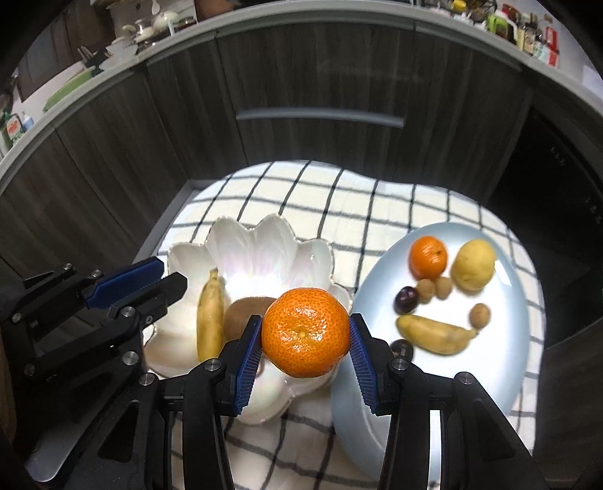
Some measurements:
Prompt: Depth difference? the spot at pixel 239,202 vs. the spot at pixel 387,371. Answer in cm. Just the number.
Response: 26.9

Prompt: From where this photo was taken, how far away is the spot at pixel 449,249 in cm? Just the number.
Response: 25.9

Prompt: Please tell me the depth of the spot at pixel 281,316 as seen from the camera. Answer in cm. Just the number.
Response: 10.5

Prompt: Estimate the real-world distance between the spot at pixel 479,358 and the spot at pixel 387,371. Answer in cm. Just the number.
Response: 21.0

